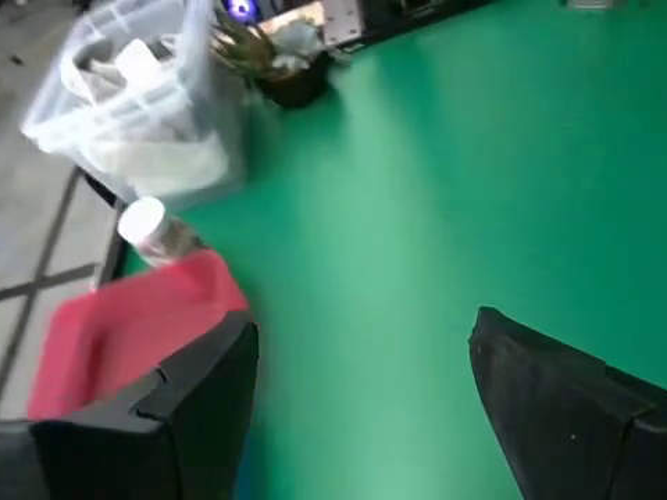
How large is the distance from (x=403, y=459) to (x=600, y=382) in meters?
0.28

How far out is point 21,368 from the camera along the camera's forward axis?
1646 mm

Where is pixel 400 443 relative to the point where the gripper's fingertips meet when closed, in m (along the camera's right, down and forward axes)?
(0.042, 0.121, 0.216)

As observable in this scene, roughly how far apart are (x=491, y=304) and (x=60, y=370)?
1.273 feet

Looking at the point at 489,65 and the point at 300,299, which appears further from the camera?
the point at 489,65

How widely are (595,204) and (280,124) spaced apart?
37.9 cm

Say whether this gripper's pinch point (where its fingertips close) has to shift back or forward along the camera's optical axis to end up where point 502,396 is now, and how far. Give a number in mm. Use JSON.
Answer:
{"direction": "back", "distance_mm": 20}

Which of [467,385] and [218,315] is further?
[218,315]

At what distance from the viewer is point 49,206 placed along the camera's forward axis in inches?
87.02

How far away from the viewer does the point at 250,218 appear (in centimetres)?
50.9

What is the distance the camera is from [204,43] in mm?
461

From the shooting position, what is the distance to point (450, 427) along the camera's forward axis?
321 mm

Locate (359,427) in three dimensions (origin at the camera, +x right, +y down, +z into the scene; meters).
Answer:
(0.019, 0.135, 0.342)

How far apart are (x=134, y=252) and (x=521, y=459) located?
21.24 inches

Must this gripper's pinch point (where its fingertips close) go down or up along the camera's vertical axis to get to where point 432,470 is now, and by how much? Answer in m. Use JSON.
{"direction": "down", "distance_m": 0.132}

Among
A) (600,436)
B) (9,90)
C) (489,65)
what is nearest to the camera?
(600,436)

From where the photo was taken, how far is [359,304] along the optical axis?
40.1 centimetres

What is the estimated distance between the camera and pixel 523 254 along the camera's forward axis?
1.236 feet

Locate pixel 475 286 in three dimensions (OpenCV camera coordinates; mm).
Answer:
(117, 31, 375)

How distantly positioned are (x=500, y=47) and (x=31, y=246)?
7.383ft

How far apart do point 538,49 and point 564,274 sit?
0.957 ft

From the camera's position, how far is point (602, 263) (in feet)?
1.15

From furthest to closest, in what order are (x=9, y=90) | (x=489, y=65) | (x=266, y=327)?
(x=9, y=90) > (x=489, y=65) > (x=266, y=327)

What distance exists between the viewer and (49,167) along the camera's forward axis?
96.07 inches

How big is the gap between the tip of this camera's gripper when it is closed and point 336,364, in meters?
0.28

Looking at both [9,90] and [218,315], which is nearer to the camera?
[218,315]

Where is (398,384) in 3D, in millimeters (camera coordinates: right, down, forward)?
(50, 105, 351)
